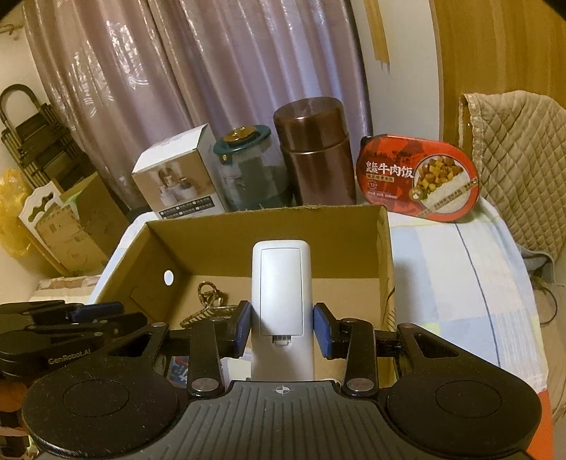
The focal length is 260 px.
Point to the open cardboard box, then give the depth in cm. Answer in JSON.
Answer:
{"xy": [269, 226], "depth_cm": 31.5}

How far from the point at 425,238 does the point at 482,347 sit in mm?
193

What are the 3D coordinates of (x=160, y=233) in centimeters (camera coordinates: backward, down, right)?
(-37.3, -1.7, -18.5)

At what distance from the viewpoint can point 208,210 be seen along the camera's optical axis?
1.506 feet

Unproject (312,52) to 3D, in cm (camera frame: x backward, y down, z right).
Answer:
(-94.1, -84.7, 13.4)

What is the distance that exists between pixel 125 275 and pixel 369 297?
1.088 ft

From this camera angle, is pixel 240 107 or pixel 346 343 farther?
pixel 240 107

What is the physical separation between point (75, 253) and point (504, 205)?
5.094 ft

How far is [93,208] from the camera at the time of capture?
37.16 inches

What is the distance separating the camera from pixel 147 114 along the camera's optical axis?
1.212 metres

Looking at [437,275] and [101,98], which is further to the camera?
[101,98]

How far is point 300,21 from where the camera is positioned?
0.827 meters

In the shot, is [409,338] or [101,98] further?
[101,98]

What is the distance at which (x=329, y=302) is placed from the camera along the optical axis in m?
0.343

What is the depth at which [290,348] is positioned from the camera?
12.5 cm

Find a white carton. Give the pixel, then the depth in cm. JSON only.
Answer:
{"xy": [177, 177], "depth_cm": 40.8}

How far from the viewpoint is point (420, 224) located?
394mm

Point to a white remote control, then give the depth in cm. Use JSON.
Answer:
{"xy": [282, 294], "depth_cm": 14.0}

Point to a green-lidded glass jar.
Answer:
(251, 170)

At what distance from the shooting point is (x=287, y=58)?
3.188 feet

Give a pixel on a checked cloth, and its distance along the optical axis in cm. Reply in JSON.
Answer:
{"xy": [453, 276], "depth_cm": 31.2}

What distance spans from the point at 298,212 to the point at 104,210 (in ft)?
3.643

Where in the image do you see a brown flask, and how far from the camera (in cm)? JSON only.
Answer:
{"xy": [315, 156], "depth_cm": 37.3}
